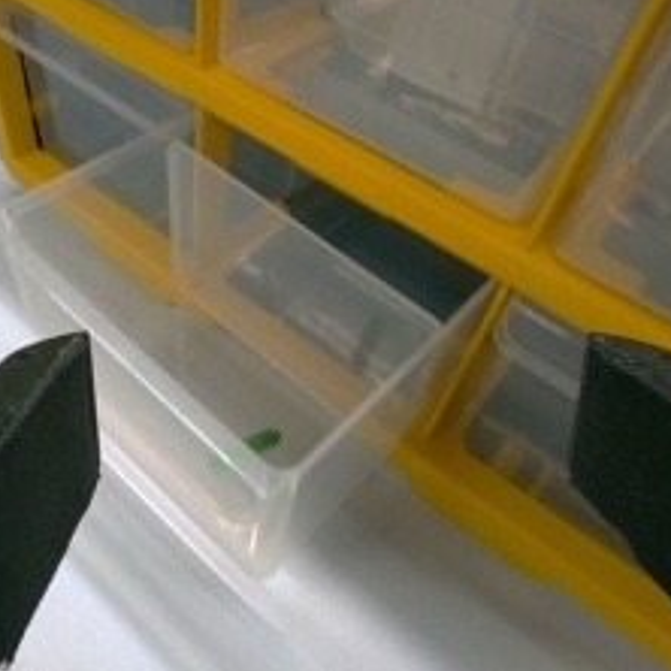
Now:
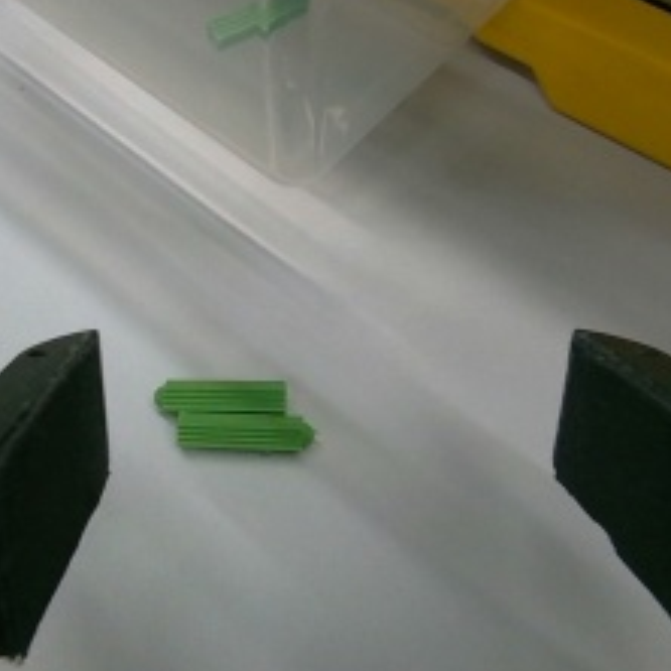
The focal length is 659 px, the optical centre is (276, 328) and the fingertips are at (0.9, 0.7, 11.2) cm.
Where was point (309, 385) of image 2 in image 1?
out of view
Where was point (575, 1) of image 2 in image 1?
[429, 449]
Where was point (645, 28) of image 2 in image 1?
[467, 472]
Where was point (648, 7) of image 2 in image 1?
[470, 457]
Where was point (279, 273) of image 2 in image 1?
[243, 612]
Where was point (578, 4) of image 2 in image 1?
[430, 452]
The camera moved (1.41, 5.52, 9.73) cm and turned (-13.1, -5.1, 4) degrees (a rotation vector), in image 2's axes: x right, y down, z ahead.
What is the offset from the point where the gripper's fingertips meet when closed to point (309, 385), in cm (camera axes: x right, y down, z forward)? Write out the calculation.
In image 1: out of view, so can't triangulate
Depth by eye: about 13.0 cm
Right of the camera = (x - centre x) * depth / focal length = (309 - 276) * 13.0 / 659 = 0.7 cm
Down from the camera = (y - centre y) * depth / focal length = (385 - 328) * 13.0 / 659 = 1.1 cm
Offset = (right, down, depth) - fingertips = (0.7, 1.1, 13.0) - (0.9, 0.7, 11.2) = (-0.2, 0.4, 1.8) cm
Between the fingers? no
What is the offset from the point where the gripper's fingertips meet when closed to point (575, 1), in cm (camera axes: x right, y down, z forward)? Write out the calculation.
In image 1: (429, 449)
Lens distortion: small
Without the rotation = (429, 449) rotated by (13.1, 5.1, -4) degrees = (493, 285)
Shift in y = 285 - 1 = 284 px
Pixels from centre = 285 - 328 = -43 px
Depth = (focal length * move down - pixels from centre * move ahead) / shift = (659 * 5.52 - (-43) * 9.73) / 284 = (3637.68 - (-418.39)) / 284 = 4056.07 / 284 = 14.3 cm
Right of the camera: about 6.6 cm
Down from the camera: about -7.2 cm
Offset = (right, down, depth) - fingertips = (6.6, -7.2, 14.3) - (0.9, 0.7, 11.2) = (5.7, -7.9, 3.1) cm
Between the fingers? no
